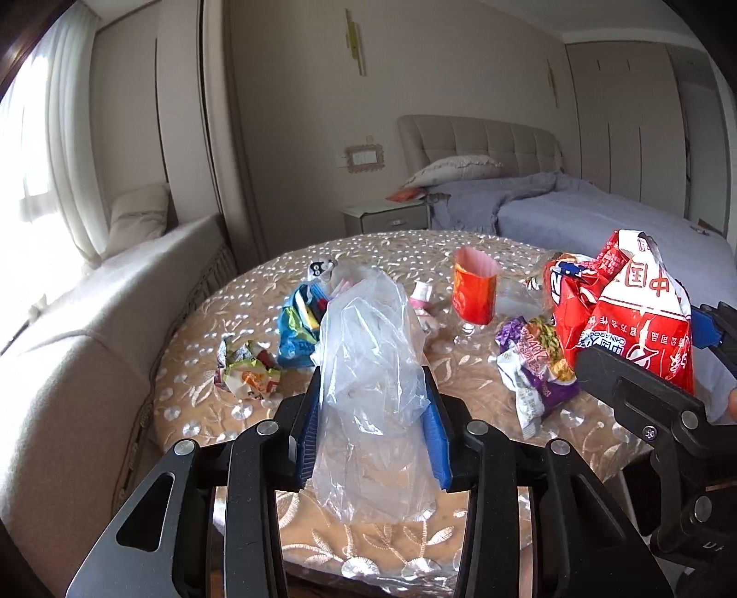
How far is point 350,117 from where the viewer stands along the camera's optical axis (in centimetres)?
155.9

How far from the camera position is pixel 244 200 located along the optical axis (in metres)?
1.077

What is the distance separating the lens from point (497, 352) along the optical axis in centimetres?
29.1

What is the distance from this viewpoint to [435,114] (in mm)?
1716

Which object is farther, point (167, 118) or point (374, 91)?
point (374, 91)

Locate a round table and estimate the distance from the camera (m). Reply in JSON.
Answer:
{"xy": [461, 387], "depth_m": 0.255}

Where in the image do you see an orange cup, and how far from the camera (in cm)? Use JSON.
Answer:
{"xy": [475, 290], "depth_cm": 25.1}

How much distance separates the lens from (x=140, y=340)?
323 mm

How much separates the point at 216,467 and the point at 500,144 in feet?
8.411

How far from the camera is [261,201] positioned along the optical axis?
5.243 feet

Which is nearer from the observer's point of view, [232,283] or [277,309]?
[277,309]

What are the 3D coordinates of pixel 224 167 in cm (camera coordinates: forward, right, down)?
(98.1, -61.7, -59.7)

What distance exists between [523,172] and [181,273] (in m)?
2.580

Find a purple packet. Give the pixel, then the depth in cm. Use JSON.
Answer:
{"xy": [537, 364], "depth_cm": 20.5}

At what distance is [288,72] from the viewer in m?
1.267

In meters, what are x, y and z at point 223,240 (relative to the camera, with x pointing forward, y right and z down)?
(1.104, -0.645, -0.299)

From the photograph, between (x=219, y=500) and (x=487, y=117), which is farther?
(x=487, y=117)

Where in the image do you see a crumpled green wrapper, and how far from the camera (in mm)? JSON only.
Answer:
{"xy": [249, 375], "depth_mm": 243}

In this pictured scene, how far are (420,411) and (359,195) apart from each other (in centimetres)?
191.5

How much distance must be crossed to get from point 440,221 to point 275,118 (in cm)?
121.2

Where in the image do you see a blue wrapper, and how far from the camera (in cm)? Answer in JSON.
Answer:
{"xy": [297, 329], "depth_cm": 29.0}

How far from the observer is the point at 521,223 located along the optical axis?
3.486 feet
